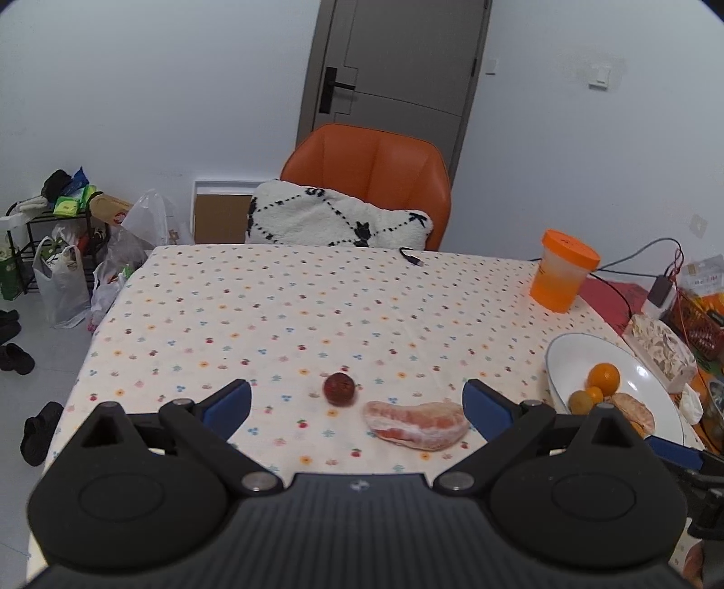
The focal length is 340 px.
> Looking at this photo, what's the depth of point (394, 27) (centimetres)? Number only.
121.1
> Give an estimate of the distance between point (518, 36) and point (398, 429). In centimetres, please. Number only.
173.0
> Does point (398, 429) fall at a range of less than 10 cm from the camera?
no
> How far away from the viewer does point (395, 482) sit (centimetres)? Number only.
6.0
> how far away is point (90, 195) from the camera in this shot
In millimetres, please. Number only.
1141
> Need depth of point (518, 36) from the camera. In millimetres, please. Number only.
1071
